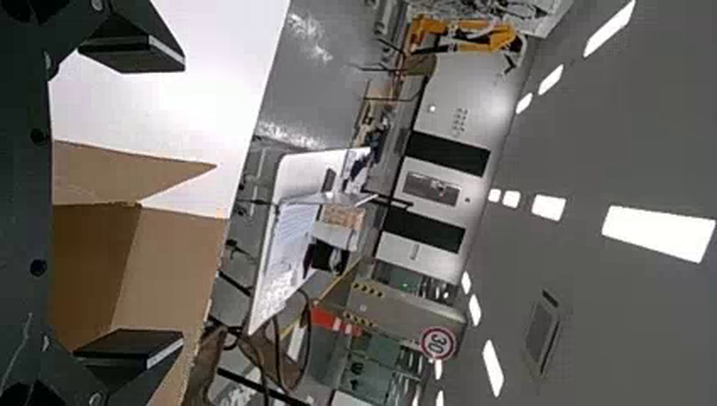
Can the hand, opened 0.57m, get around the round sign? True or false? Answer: true
